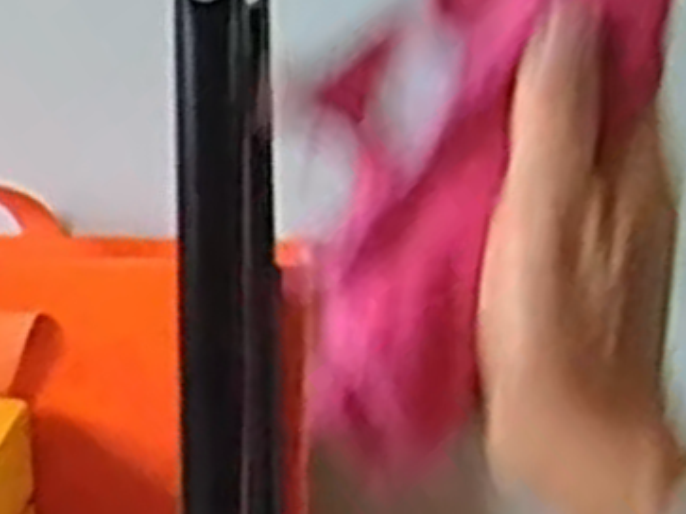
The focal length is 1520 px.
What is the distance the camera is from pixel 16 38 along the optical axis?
82.1cm

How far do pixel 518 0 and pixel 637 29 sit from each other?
0.031m

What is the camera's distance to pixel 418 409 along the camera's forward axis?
1.359 ft

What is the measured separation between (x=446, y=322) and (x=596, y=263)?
0.046 metres

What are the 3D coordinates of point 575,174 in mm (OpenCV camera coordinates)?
(56, -20, 375)

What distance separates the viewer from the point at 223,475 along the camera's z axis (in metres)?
0.410

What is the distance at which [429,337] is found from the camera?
0.400 metres

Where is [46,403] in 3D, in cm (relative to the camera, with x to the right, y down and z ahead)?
(-14.5, 7.1, 73.3)

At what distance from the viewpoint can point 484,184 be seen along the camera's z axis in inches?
15.39

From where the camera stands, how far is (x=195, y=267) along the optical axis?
1.323ft

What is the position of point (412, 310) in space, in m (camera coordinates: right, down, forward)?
(0.018, 0.014, 0.394)

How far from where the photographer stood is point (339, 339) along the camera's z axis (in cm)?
39.6

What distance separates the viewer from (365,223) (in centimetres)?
40.1

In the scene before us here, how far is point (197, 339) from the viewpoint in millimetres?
406
